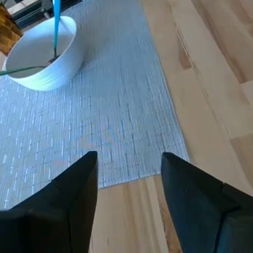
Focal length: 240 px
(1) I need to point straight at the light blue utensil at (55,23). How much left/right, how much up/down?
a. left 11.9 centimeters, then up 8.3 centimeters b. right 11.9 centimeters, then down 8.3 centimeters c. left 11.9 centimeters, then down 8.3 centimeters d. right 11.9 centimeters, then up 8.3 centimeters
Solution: a
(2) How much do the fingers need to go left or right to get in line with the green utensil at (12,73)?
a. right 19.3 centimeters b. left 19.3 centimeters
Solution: b
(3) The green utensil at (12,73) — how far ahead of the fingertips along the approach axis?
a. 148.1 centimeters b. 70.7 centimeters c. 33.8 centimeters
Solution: c
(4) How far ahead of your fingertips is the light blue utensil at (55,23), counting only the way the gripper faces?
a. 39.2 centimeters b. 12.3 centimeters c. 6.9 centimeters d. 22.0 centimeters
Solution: a
